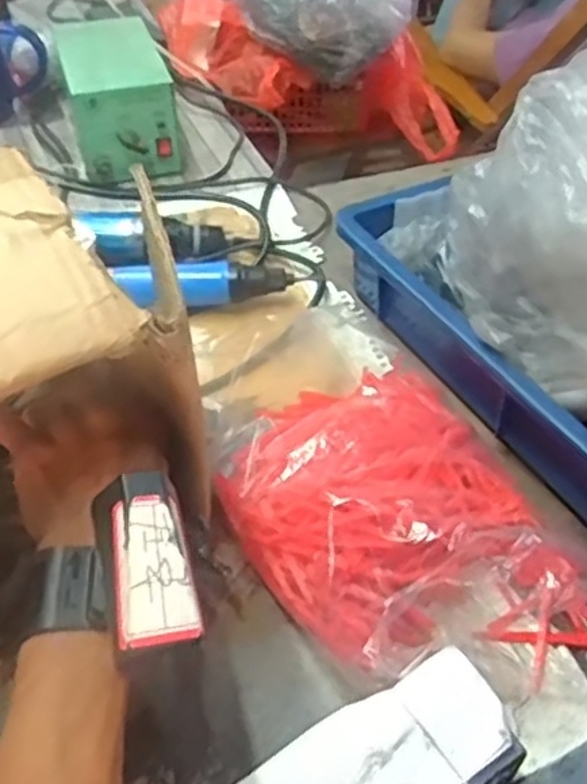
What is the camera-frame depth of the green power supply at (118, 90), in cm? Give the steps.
Opposite edges: (93, 20), (127, 181)
Actual size across the line of sight ~ 16.5 cm
Size in the image = sqrt((127 - 93)**2 + (181 - 20)**2) = 165 px
Focal length ~ 800 px
Distance from the camera = focal length * actual size / size in the image = 800 * 16.5 / 165 = 80.0 cm
